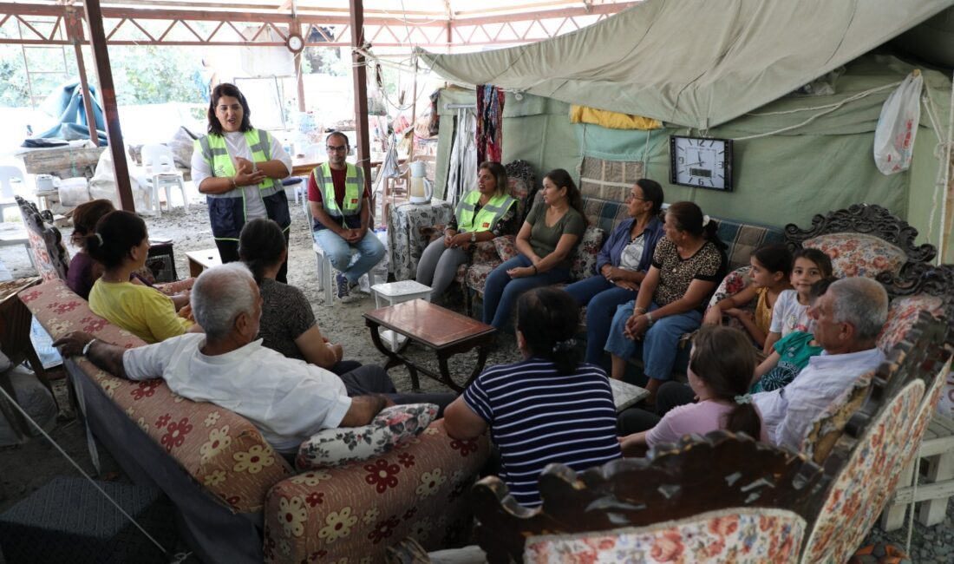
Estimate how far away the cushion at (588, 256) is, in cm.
402.0
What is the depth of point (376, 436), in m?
1.65
